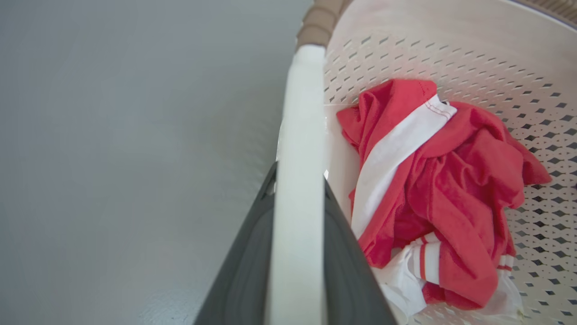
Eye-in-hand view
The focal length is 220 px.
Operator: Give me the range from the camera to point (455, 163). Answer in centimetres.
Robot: 17.0
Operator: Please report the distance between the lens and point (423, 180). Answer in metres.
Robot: 0.171
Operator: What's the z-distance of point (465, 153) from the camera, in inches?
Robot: 7.0
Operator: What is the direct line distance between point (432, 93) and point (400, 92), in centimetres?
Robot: 3.1
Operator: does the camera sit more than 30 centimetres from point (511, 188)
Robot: No
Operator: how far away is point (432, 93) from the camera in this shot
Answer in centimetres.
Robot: 18.1
